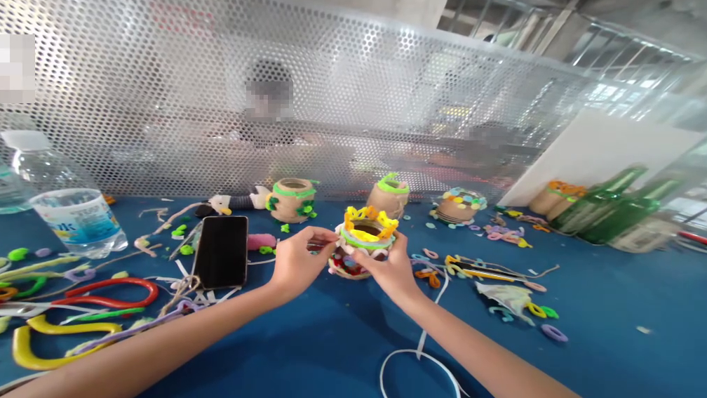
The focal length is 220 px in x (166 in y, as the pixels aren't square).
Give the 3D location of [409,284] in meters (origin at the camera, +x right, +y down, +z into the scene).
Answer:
(0.068, 0.142, 0.281)

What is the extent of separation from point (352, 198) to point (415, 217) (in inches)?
7.80

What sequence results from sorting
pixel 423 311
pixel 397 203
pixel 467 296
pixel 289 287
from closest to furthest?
pixel 289 287 → pixel 423 311 → pixel 467 296 → pixel 397 203

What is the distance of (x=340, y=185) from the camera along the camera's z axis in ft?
2.388

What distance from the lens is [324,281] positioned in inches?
13.97

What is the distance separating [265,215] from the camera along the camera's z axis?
0.502m

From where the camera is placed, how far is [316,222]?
0.550m

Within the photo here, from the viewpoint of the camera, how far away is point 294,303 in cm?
30.5

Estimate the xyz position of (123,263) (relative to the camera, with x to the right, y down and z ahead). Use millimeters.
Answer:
(-360, 133, 300)

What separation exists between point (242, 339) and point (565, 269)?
68.4 cm

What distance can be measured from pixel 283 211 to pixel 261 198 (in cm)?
9.2

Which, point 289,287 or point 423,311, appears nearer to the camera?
point 289,287

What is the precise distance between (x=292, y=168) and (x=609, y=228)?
0.943m

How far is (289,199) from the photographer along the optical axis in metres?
0.445

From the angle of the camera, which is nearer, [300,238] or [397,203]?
[300,238]

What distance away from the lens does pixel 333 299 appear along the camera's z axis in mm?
327

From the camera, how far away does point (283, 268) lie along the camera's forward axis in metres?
0.255

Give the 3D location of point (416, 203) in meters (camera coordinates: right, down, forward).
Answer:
(0.206, 0.023, 0.770)

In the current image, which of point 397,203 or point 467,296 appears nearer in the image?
point 467,296

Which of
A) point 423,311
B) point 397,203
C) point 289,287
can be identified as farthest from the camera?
point 397,203

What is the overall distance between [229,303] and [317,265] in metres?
0.108

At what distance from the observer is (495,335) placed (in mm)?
343

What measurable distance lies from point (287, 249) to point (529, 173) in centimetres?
88.7
